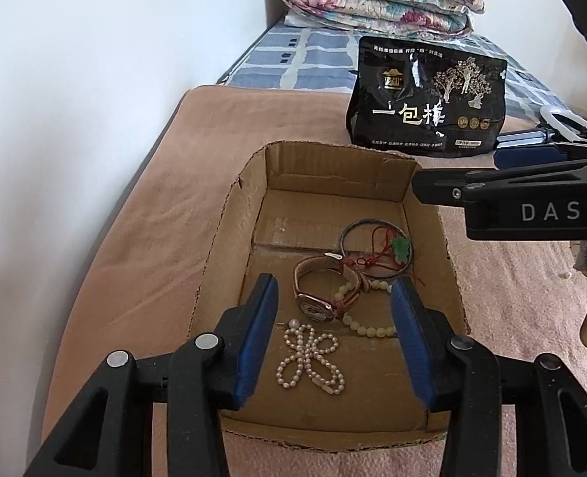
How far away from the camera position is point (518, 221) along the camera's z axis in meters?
0.076

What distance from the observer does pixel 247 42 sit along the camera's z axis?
0.744 meters

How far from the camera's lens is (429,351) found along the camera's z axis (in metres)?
0.075

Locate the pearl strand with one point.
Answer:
[308,356]

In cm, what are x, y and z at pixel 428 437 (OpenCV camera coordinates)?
(6.9, 11.4, 13.3)

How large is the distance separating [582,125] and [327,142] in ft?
2.298

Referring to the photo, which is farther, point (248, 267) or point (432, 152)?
point (432, 152)

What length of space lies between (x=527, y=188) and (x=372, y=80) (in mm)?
320

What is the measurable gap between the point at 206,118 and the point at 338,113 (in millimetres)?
209

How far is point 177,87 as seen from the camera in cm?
44.8

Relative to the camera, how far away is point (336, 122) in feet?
1.430

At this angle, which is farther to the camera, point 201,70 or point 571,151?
point 201,70

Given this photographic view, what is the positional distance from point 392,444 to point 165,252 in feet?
0.839

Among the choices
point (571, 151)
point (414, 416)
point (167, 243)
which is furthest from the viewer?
point (167, 243)

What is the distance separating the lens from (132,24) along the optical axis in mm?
285

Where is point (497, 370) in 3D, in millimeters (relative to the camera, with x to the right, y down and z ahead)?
(50, 36, 61)

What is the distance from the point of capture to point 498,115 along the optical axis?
1.155 ft

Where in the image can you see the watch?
(318, 288)

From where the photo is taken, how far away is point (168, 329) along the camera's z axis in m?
0.240
